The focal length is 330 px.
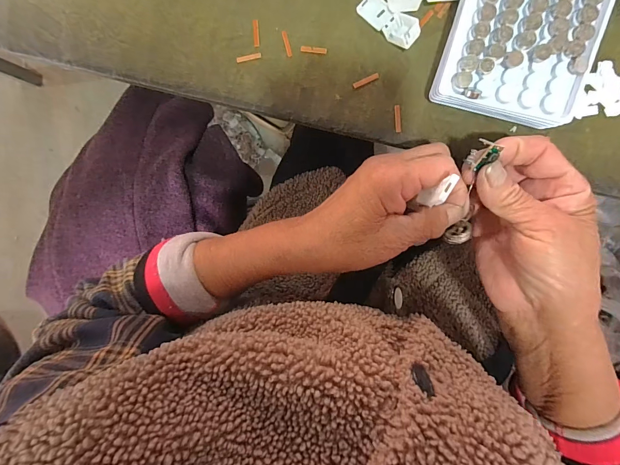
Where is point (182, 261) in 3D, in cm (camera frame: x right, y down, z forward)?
(-10.5, 2.4, 27.2)

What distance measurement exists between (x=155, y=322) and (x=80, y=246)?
12.45 inches

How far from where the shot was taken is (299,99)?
28.8 cm

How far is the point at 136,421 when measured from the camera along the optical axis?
0.154 meters

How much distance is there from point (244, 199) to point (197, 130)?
143 mm

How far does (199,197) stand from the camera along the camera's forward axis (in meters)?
0.501

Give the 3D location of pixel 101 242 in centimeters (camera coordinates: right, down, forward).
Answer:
(-30.5, 1.4, 48.3)

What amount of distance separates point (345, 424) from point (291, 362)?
42 millimetres

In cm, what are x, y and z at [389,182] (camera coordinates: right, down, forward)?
(5.1, -3.2, 21.0)

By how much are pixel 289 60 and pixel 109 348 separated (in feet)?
0.868

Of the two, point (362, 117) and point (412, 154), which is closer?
point (412, 154)

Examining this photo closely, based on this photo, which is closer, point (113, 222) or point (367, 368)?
point (367, 368)

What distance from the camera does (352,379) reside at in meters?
0.172

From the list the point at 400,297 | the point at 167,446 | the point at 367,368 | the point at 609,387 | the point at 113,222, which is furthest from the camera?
the point at 113,222

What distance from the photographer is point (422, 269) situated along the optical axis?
1.171 feet

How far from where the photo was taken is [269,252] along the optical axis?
9.70 inches

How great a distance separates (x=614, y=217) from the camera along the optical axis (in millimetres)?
801

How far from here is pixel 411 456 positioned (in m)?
0.148

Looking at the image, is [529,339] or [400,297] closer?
[529,339]

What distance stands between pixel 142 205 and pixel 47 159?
2.866ft

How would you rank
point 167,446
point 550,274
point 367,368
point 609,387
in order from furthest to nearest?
1. point 609,387
2. point 550,274
3. point 367,368
4. point 167,446

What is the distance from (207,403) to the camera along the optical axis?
171 mm

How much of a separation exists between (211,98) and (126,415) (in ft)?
0.824
